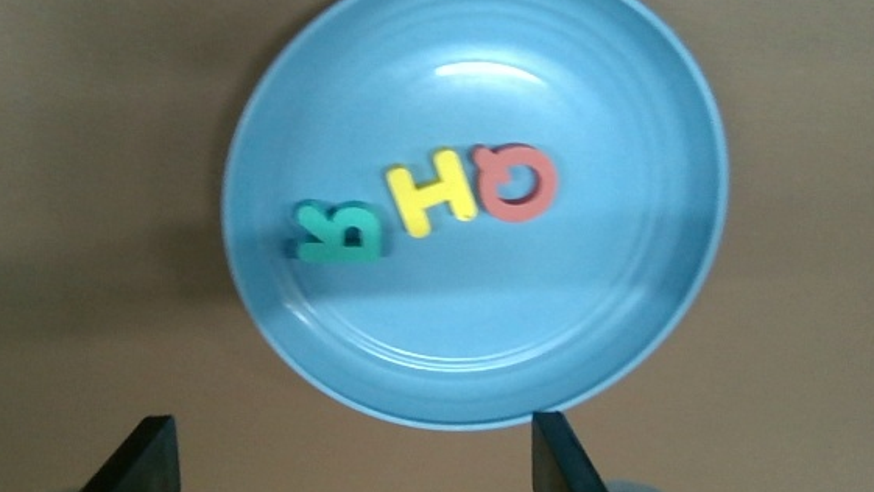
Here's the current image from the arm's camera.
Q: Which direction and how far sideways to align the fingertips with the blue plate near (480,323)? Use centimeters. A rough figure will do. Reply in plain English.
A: About 5 centimeters to the right.
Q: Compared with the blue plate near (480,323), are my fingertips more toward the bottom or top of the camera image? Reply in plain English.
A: The fingertips are nearer the bottom of the camera image than the blue plate near (480,323).
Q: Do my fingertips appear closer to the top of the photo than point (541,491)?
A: Yes.
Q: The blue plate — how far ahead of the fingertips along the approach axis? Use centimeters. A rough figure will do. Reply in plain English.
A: Estimated 11 centimeters.
